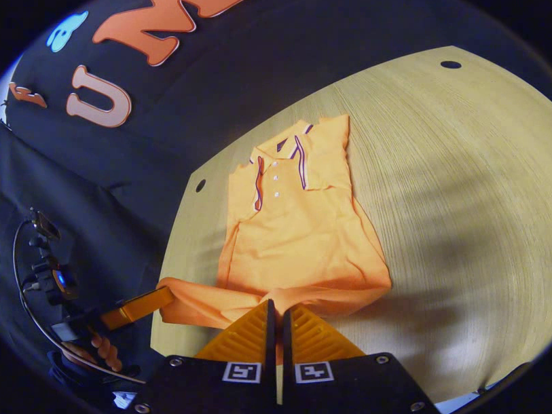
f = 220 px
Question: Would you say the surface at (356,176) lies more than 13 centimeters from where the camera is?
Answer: Yes

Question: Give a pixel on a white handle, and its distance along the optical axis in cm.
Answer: I don't see the white handle anywhere in the frame.

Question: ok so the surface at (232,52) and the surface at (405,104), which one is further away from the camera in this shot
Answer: The surface at (232,52) is deeper.

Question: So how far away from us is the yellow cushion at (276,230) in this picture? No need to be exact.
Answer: The camera can't see the yellow cushion from here.

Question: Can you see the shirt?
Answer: Yes

